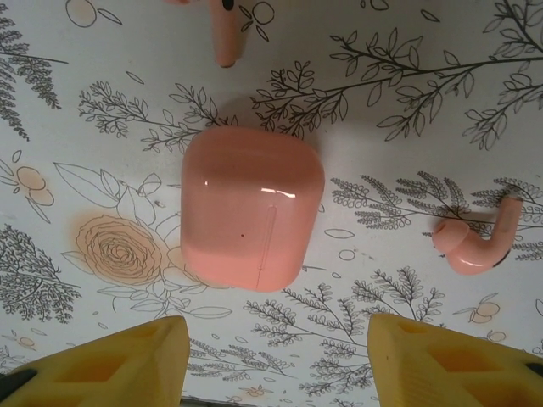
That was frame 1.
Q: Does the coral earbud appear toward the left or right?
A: right
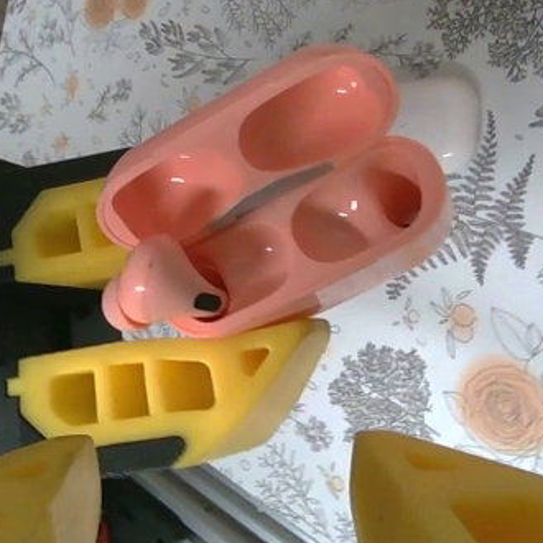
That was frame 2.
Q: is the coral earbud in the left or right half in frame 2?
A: left
